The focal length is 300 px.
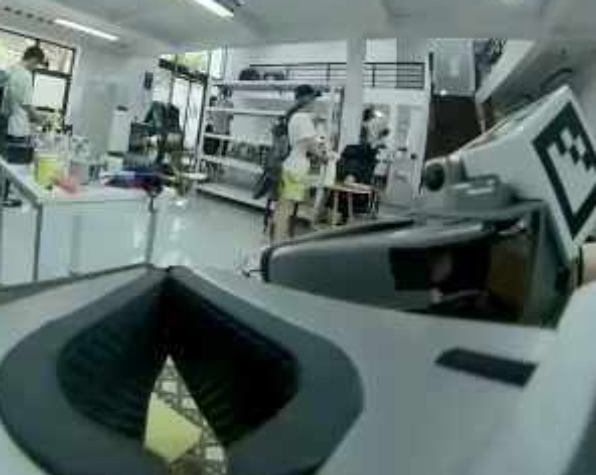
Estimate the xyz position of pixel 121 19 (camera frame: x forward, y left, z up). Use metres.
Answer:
(3.091, 2.369, 3.117)

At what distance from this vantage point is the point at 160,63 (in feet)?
12.24

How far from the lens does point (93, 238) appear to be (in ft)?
7.05

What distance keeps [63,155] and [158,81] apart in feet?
12.52

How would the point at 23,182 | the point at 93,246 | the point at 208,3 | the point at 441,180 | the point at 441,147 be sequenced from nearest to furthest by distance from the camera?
1. the point at 441,180
2. the point at 23,182
3. the point at 93,246
4. the point at 208,3
5. the point at 441,147

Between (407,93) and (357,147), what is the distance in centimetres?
195.5

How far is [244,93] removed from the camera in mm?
4105

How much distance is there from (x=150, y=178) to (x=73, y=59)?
173.24 inches

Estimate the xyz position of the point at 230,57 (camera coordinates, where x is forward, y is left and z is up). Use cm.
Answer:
(407.6, 87.3, 272.0)

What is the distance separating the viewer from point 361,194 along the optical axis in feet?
10.45

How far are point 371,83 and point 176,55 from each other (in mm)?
3285

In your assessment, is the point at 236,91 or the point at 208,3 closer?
the point at 208,3

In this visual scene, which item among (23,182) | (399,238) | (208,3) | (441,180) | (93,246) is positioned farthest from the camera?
(208,3)

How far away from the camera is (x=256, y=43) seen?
3894 millimetres

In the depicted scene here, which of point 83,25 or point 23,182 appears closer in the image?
point 23,182

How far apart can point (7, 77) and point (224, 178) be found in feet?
13.40

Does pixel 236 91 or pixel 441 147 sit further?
pixel 441 147

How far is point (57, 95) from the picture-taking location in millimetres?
3361

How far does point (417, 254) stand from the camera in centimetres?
14.6

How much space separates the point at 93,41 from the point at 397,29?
4.56 meters

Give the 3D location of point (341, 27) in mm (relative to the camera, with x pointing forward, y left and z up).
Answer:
(3674, -802, 2713)

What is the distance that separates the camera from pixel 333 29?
3.70m

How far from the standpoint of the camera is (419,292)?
14.9cm
